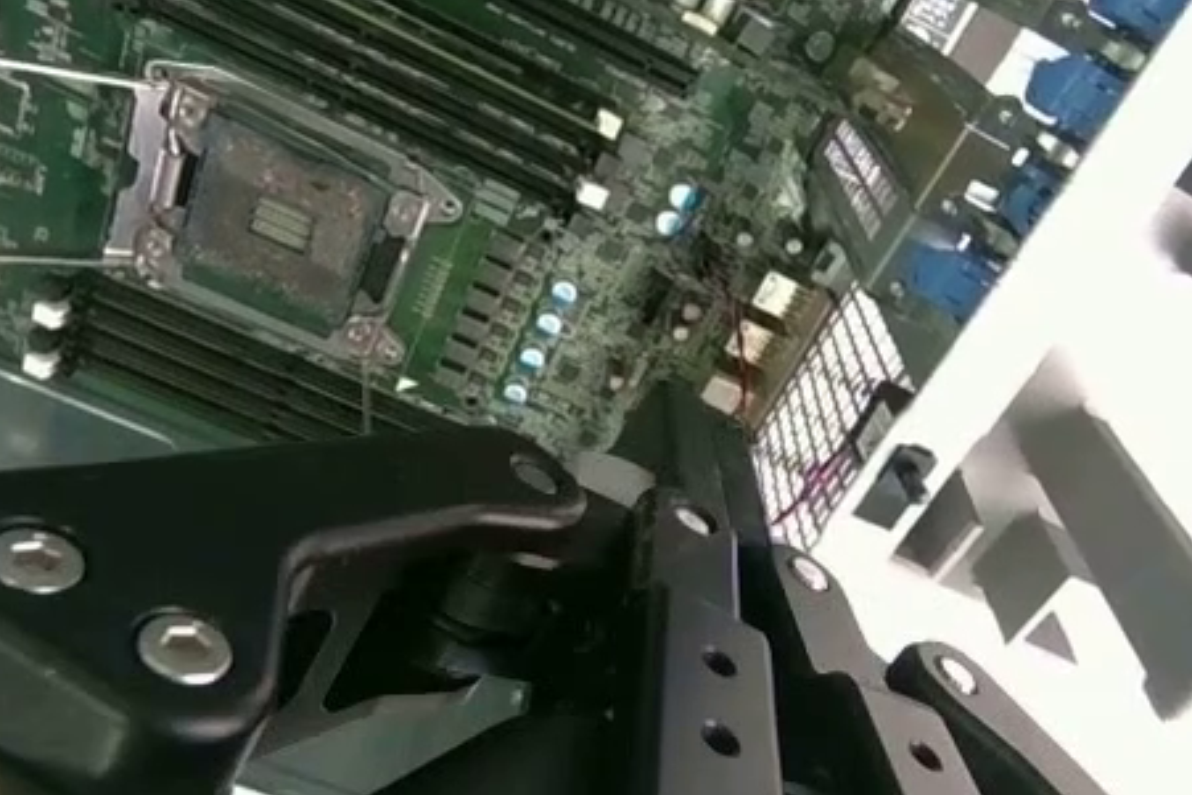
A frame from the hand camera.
Operator: To grasp the cpu socket, what opening width is needed? Use cm. Roughly is fine. Number only.
Robot: 9
Operator: how far away is the cpu socket from the camera in this shot
Use cm. Roughly is fine. Number only.
Robot: 33
